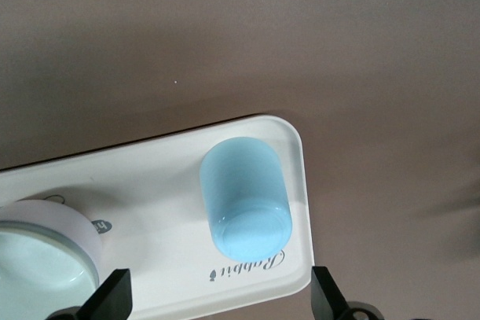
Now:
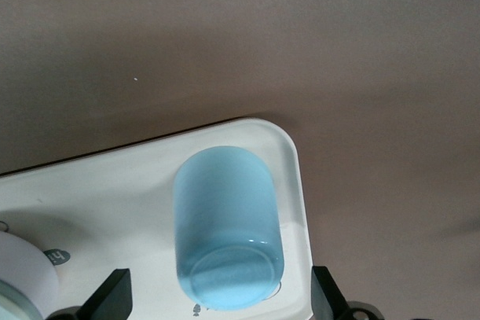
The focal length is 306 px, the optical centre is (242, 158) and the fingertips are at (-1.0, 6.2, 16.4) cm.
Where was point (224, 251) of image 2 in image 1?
[247, 214]
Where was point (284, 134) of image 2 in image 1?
[292, 128]
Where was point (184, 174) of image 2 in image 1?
[210, 159]
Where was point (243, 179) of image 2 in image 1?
[260, 163]
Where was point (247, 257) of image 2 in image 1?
[264, 218]
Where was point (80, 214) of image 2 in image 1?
[124, 191]
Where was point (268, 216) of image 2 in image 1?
[280, 190]
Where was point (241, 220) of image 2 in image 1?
[260, 192]
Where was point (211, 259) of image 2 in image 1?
[238, 220]
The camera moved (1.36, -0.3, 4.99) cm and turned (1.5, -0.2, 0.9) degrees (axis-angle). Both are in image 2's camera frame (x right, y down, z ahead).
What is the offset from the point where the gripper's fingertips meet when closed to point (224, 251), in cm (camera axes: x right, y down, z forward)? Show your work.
Same point in image 1: (247, 214)
Lens distortion: small
Corrected for the turn = (247, 214) rotated by (-1.5, 0.2, -0.9) degrees = (249, 222)
Shift in y = 222 - 251 = -29 px
Pixels from centre = 222 - 158 = 64 px
Depth = (focal length · move down - pixels from centre · move ahead) / shift = (306 · (-0.3) - 64 · 4.99) / (-29) = (-91.8 - 319.36) / (-29) = -411.16 / (-29) = 14.2 cm
Right of the camera = (x - centre x) · depth / focal length = (224 - 242) · 14.2 / 306 = -0.8 cm
Down from the camera = (y - centre y) · depth / focal length = (251 - 158) · 14.2 / 306 = 4.3 cm
Offset = (right, down, depth) - fingertips = (-0.8, 4.3, 14.2) - (-1.0, 6.2, 16.4) = (0.2, -1.9, -2.2) cm
If I closed now, would that point be between the fingertips? no
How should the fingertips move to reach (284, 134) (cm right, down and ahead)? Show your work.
Same point in image 1: (292, 128)
Lens distortion: small
Corrected for the turn = (292, 128) rotated by (-1.5, 0.2, -0.9) degrees = (293, 135)
Shift in x = 293 - 284 = 9 px, too small to triangulate
Estimated depth ≈ 21.1 cm
Right of the camera = (x - centre x) · depth / focal length = (284 - 242) · 21.1 / 306 = 2.9 cm
Down from the camera = (y - centre y) · depth / focal length = (134 - 158) · 21.1 / 306 = -1.7 cm
Offset = (right, down, depth) - fingertips = (2.9, -1.7, 21.1) - (-1.0, 6.2, 16.4) = (3.9, -7.9, 4.7) cm
If I closed now, would that point be between the fingertips? no
